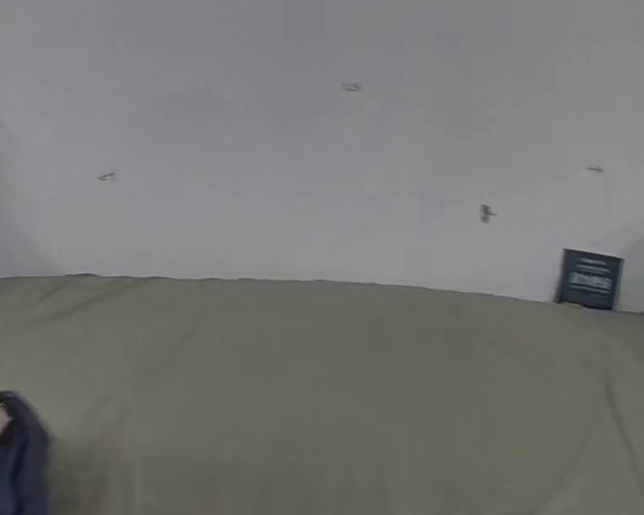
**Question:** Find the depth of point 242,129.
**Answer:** Approximately 117.9 centimetres.

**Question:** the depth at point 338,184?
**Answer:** 118.1 centimetres or so.

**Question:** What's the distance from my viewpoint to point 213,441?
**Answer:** Looks like 47.3 centimetres.

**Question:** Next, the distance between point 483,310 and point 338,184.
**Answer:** About 46.8 centimetres apart.

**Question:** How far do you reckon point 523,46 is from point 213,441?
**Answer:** Looks like 111.4 centimetres.

